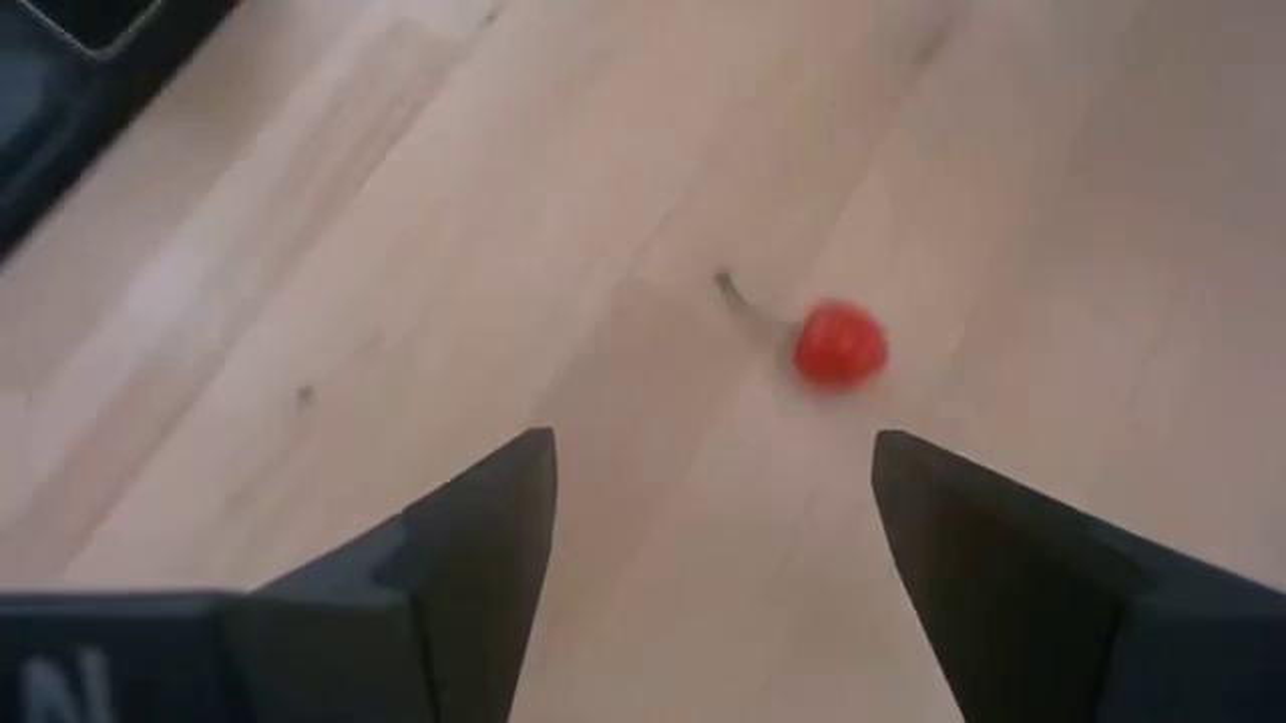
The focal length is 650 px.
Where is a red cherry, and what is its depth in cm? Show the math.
Location: (840, 348)
Endpoints: (822, 387), (861, 309)
Size in pixels = sqrt((861 - 822)**2 + (387 - 309)**2) = 87 px
True size ~ 2.4 cm
Depth = focal length * true size / size in pixels = 650 * 2.4 / 87 = 17.9 cm
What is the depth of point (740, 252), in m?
0.21
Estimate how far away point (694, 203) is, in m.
0.21
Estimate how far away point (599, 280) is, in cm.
20.9
